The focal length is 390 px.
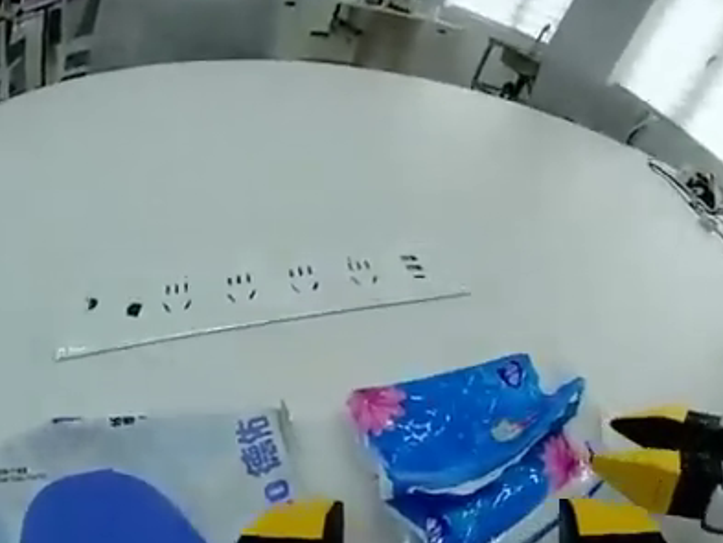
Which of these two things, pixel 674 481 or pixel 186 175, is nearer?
pixel 674 481

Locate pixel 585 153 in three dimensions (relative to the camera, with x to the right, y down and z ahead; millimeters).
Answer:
(480, -285, 739)

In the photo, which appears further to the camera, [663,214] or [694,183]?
[694,183]

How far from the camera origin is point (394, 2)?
266.4 cm

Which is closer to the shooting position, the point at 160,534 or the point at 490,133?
the point at 160,534

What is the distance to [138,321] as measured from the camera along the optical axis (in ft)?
0.676

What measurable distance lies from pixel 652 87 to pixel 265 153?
2507 millimetres

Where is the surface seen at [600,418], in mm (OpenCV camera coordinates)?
(163, 100, 217)

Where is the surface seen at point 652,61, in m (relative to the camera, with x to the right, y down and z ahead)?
(1.676, -1.449, 1.682)

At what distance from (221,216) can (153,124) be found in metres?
0.223

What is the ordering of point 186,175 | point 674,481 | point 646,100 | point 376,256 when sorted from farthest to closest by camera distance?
point 646,100 → point 186,175 → point 376,256 → point 674,481

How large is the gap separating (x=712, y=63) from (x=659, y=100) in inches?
18.33

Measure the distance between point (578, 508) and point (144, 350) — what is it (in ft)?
0.716

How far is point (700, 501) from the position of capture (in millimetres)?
98

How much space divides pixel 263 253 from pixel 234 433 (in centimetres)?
13.9

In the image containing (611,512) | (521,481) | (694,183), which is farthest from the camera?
(694,183)

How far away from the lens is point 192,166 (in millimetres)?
335

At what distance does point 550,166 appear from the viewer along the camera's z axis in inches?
22.42

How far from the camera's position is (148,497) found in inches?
5.01

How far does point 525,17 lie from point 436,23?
781mm

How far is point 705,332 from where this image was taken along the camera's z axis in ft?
1.123

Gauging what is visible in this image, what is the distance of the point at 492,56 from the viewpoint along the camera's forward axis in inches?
100.99

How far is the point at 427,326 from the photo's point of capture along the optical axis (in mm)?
250
